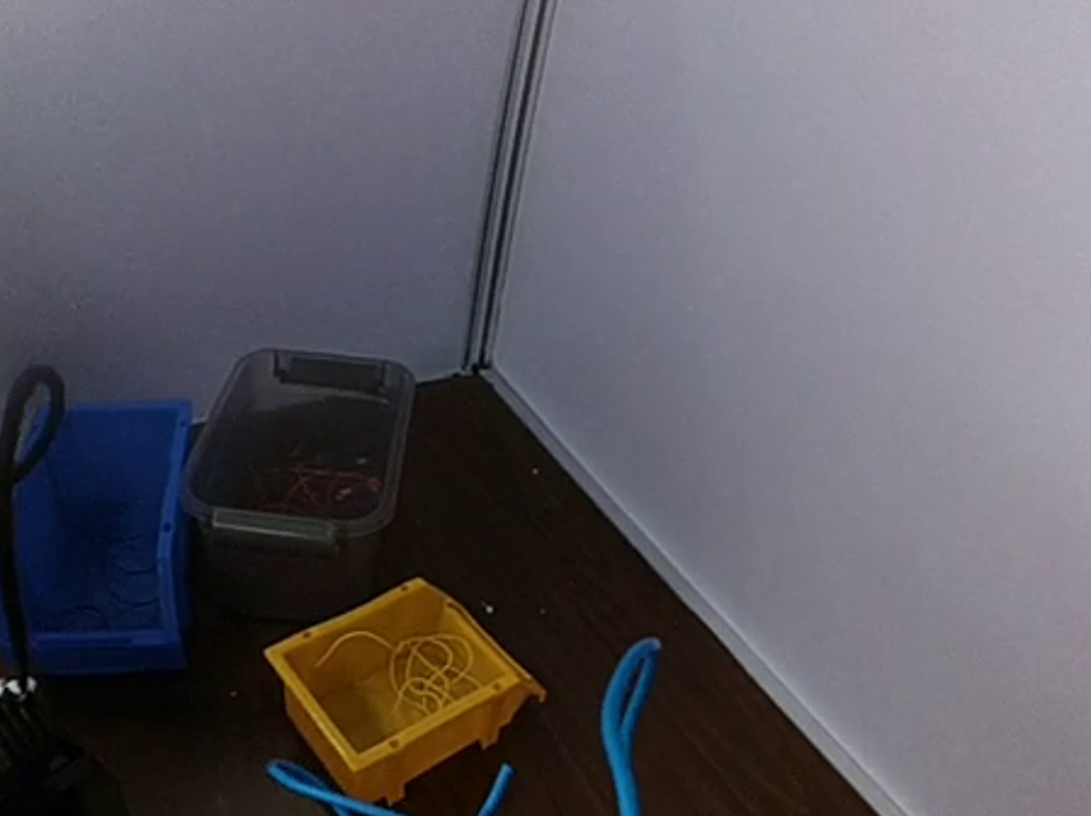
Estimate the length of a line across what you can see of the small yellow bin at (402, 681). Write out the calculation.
True size ≈ 12.6 cm
Opposite edges: (359, 608), (448, 756)
Size in the image = √((448 − 359)² + (756 − 608)²) = 173 px
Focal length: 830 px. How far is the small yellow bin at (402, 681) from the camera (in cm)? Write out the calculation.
Depth = focal length × true size ÷ size in the image = 830 × 12.6 ÷ 173 = 60.5 cm
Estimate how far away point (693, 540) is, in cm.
80.2
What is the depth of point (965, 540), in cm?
55.8
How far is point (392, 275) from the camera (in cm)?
94.4
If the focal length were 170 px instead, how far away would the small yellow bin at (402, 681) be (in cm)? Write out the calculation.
Depth = focal length × true size ÷ size in the image = 170 × 12.6 ÷ 173 = 12.4 cm
